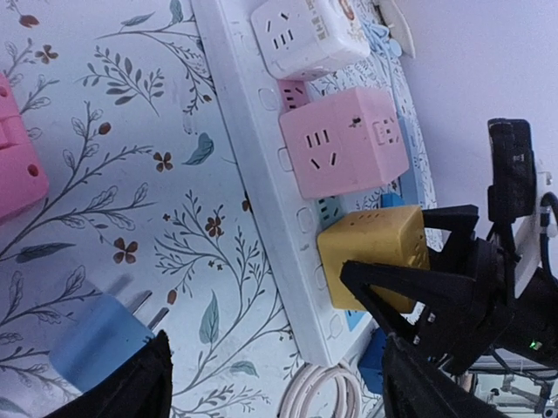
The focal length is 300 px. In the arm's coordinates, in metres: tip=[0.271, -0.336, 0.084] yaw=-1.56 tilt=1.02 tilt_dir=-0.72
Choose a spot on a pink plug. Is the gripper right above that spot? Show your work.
Pink plug: at (23, 182)
Going straight down, the gripper lands at: (170, 323)
Error right in the picture ≈ -0.082 m
Error up in the picture ≈ 0.058 m
Picture right, in the arm's axes = (cos(yaw), sin(yaw)) = (cos(-1.56), sin(-1.56)) = (0.011, -1.000)
Picture up, in the arm's axes = (-sin(yaw), cos(yaw)) = (1.000, 0.011)
Move = error right · picture right + error up · picture up = -0.082 · (0.011, -1.000) + 0.058 · (1.000, 0.011) = (0.057, 0.083) m
Target = tip + move = (0.271, -0.336) + (0.057, 0.083) = (0.328, -0.253) m
Length of the move = √(0.057² + 0.083²) = 0.101 m
Lined up (within 0.02 m)? 0.101 ≥ 0.02, so no
